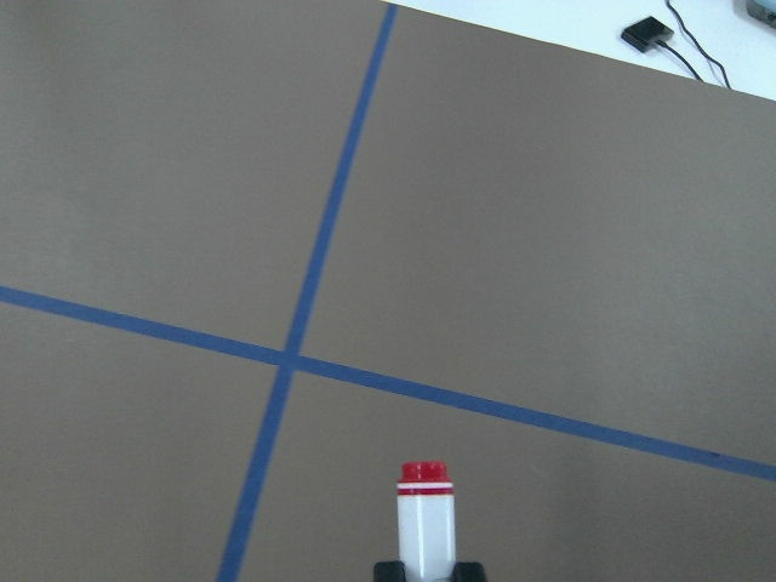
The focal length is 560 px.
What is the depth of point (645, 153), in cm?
53.5
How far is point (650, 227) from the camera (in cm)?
48.1
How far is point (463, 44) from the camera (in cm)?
59.1
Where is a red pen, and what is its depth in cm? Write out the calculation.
Location: (424, 515)
Edge pixels: (397, 522), (454, 520)
Size in pixels = √((454 - 397)² + (522 - 520)²) = 57 px
Actual size ≈ 1.6 cm
Depth = focal length · actual size / size in pixels = 560 · 1.6 / 57 = 15.7 cm
